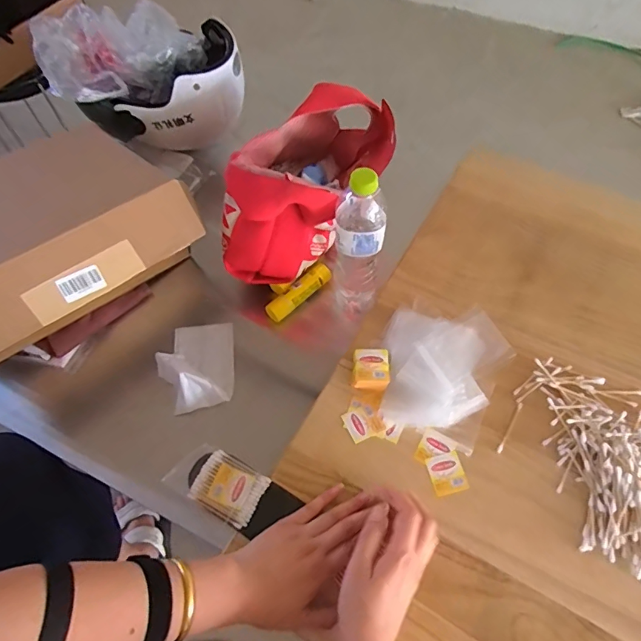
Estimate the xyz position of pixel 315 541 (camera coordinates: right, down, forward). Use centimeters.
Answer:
(-0.5, 22.3, 45.9)

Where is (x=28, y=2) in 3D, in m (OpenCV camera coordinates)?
(-0.556, -0.607, 0.892)

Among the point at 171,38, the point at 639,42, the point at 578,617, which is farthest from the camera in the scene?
the point at 639,42

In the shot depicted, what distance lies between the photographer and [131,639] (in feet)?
1.08

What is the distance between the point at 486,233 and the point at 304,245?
0.28 metres

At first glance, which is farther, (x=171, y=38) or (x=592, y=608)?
(x=171, y=38)

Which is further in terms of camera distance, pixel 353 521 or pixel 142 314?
pixel 142 314

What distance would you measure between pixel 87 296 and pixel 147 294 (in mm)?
146

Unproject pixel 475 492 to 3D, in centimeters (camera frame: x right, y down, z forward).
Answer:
(17.3, 19.2, 50.8)

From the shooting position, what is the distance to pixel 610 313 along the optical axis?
63.5 centimetres

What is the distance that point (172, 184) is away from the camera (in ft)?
1.99

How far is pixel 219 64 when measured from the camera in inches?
28.98

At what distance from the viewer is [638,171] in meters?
1.56

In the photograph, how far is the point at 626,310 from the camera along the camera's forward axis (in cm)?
63.7

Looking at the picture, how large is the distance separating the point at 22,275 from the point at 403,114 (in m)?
1.88

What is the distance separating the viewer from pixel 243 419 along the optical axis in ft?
2.45

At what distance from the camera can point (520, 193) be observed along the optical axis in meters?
0.73

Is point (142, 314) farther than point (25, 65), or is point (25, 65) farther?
point (25, 65)

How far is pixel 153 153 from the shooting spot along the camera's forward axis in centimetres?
86.8

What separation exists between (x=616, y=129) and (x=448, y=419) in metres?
1.65

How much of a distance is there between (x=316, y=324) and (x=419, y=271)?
19.1cm

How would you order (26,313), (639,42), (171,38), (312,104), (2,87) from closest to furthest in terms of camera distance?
(26,313), (312,104), (171,38), (2,87), (639,42)

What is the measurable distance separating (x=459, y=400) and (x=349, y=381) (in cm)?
13.4
